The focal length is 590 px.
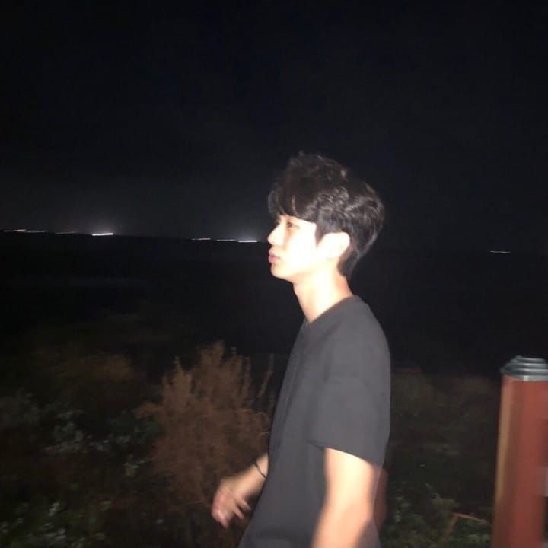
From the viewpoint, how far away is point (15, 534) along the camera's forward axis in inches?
161

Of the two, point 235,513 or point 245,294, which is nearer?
point 235,513

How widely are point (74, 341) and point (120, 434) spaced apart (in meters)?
3.34

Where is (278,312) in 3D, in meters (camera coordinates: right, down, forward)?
(0.17, 1.28, 19.55)

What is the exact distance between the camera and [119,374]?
7109 millimetres

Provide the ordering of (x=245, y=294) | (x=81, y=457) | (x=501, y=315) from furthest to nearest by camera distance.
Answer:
(x=245, y=294), (x=501, y=315), (x=81, y=457)

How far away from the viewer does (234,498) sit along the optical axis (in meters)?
1.91

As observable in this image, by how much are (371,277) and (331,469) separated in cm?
4586

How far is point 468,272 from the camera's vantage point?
63.9 metres

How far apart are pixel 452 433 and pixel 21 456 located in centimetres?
409

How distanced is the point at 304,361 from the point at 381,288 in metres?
33.8

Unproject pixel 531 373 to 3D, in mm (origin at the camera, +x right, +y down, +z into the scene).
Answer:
(866, 334, 1968)

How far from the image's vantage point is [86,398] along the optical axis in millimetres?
6504

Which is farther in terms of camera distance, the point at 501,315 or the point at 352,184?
the point at 501,315

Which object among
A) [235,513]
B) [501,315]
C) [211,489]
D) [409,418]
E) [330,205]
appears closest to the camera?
[330,205]

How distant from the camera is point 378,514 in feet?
7.04

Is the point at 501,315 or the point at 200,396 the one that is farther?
the point at 501,315

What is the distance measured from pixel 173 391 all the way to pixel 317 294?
3.32m

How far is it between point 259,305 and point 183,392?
1665 cm

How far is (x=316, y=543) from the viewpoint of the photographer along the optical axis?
1315mm

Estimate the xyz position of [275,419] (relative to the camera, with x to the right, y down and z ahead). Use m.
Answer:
(0.00, 0.40, 1.60)

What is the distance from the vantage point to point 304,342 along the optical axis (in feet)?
5.12

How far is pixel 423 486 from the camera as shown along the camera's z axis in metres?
4.90
